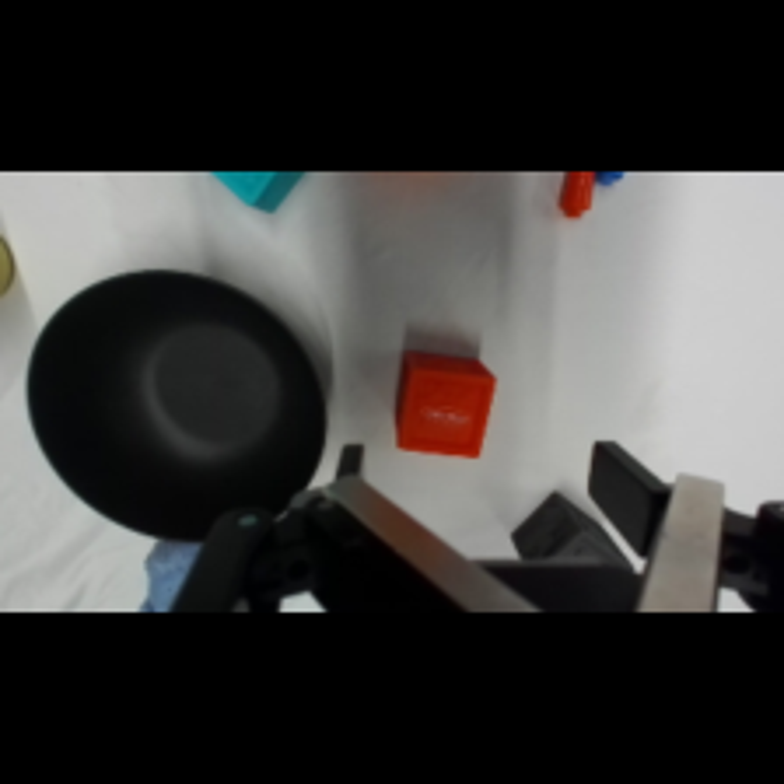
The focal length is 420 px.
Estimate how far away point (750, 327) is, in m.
0.319
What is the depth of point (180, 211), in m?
0.280
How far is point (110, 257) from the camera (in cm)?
28.6
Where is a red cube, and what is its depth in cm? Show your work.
Pixel: (446, 404)
Edge pixels: (399, 400), (489, 411)
Size in the image = √((489 − 399)² + (411 − 400)²) = 91 px
True size ≈ 6.0 cm
Depth = focal length × true size / size in the image = 420 × 6.0 / 91 = 27.7 cm
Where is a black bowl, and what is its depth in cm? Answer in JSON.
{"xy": [169, 404], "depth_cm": 31.4}
